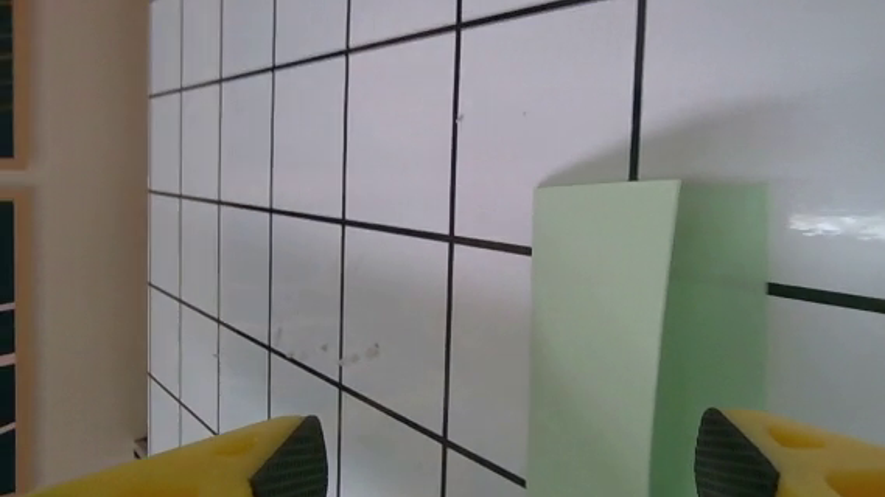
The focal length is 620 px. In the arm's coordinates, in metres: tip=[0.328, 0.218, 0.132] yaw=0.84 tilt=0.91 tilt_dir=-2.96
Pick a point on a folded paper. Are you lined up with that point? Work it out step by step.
Folded paper: pixel (622, 382)
Spot straight below the gripper: (811, 342)
Error right in the picture ≈ -0.067 m
Error up in the picture ≈ -0.021 m
Picture right, in the arm's axes = (cos(yaw), sin(yaw)) = (cos(0.84), sin(0.84)) = (0.667, 0.745)
Picture up, in the arm's axes = (-sin(yaw), cos(yaw)) = (-0.745, 0.667)
Move = error right × picture right + error up × picture up = -0.067 × (0.667, 0.745) + (-0.021) × (-0.745, 0.667) = (-0.029, -0.064) m
Target = tip + move = (0.328, 0.218) + (-0.029, -0.064) = (0.299, 0.154) m
Length of the move = √((-0.029)² + (-0.064)²) = 0.070 m
Lined up (within 0.02 m)? 0.070 ≥ 0.02, so no
